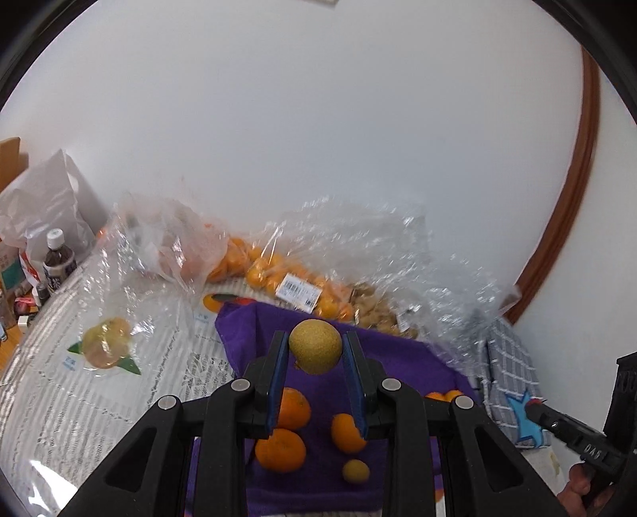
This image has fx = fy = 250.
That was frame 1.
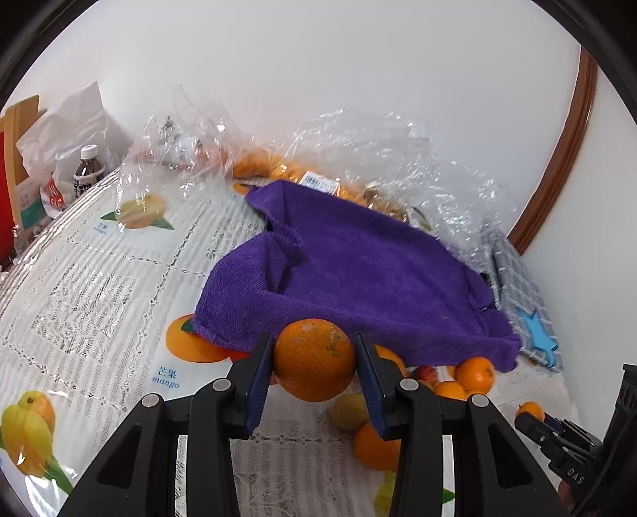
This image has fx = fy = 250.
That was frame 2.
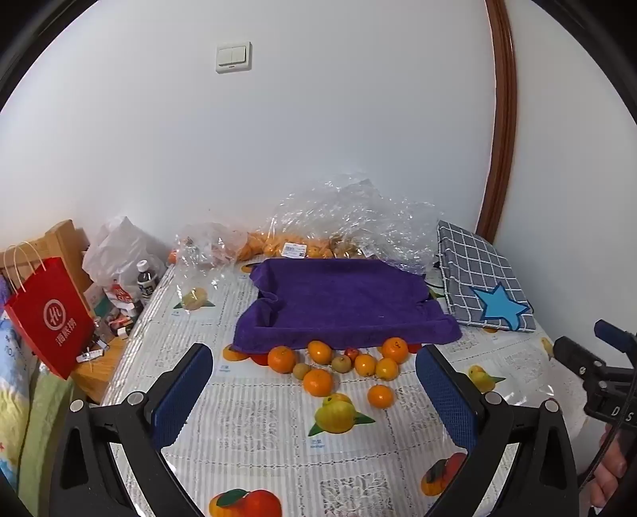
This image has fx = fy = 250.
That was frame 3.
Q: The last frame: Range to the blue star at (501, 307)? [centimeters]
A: 42.7 cm
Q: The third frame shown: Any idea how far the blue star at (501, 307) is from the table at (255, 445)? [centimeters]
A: 54.2 cm
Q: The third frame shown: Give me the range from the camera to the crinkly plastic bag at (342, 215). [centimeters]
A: 61.0 cm
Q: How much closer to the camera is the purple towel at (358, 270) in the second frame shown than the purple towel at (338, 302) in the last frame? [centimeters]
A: 20.1 cm
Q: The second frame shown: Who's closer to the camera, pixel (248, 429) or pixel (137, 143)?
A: pixel (248, 429)
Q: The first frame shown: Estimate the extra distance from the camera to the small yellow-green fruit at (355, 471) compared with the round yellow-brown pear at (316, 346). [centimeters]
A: 4.8 cm
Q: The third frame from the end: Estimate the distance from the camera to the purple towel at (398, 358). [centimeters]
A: 32.7 cm
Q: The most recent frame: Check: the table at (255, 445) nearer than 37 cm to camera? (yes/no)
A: yes
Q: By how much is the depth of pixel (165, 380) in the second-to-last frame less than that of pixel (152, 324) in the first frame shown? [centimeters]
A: 10.8 cm
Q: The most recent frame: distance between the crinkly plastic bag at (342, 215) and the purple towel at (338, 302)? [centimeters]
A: 25.1 cm
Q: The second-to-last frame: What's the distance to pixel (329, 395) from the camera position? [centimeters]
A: 10.3 cm
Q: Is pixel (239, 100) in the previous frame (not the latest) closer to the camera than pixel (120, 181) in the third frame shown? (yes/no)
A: yes
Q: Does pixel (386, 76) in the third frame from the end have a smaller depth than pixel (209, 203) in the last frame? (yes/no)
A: yes
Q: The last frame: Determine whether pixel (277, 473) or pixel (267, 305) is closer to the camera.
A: pixel (277, 473)
